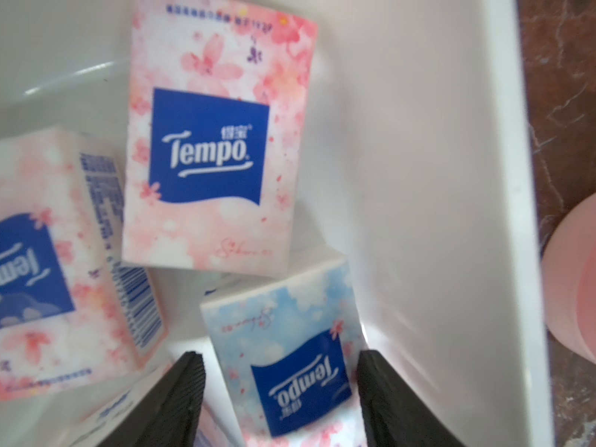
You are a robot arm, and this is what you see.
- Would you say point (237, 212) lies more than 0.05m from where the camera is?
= yes
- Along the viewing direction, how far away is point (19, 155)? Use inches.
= 2.5
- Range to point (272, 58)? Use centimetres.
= 7.1
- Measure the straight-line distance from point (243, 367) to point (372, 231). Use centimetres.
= 6.5
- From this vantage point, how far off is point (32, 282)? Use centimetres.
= 6.8
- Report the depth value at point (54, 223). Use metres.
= 0.066
